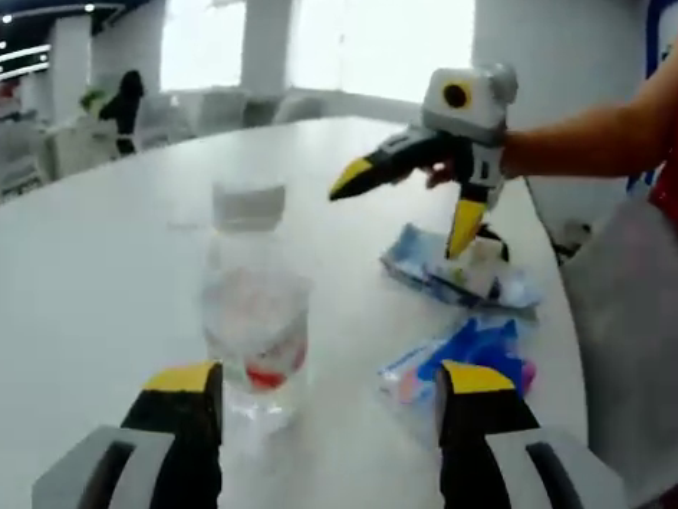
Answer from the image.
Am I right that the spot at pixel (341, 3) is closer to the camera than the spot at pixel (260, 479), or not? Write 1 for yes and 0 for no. 0
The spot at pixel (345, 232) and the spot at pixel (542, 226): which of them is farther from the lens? spot at pixel (542, 226)
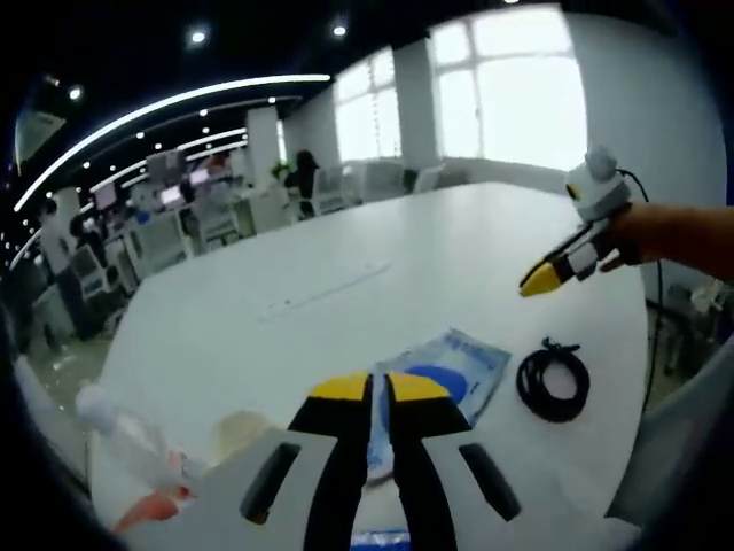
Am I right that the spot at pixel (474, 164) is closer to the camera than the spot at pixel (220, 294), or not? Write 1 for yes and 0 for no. 0
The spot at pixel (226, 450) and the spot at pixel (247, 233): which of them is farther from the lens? spot at pixel (247, 233)
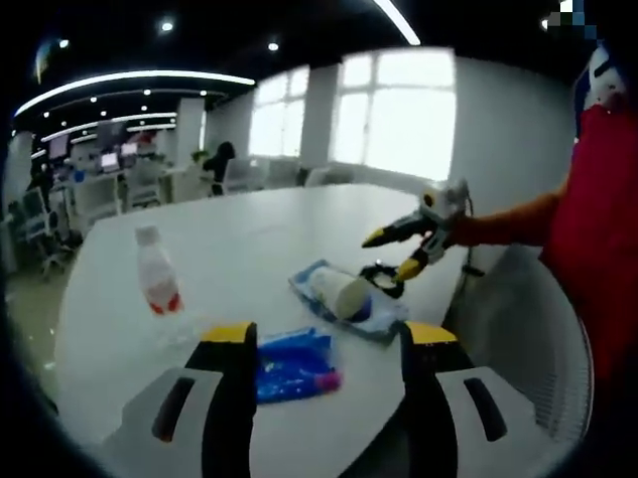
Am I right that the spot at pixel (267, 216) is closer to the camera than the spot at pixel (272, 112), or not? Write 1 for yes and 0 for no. 1
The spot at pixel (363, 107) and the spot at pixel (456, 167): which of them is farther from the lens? spot at pixel (363, 107)
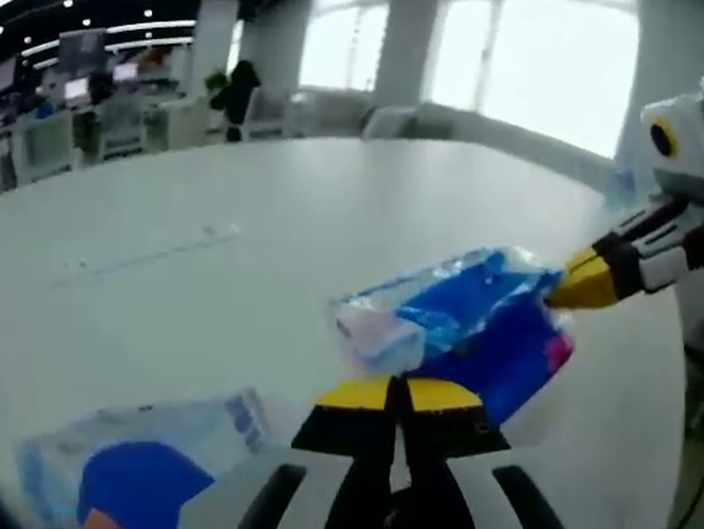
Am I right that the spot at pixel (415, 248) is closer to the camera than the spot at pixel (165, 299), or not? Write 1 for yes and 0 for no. 0
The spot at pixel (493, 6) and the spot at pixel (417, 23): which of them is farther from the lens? spot at pixel (417, 23)
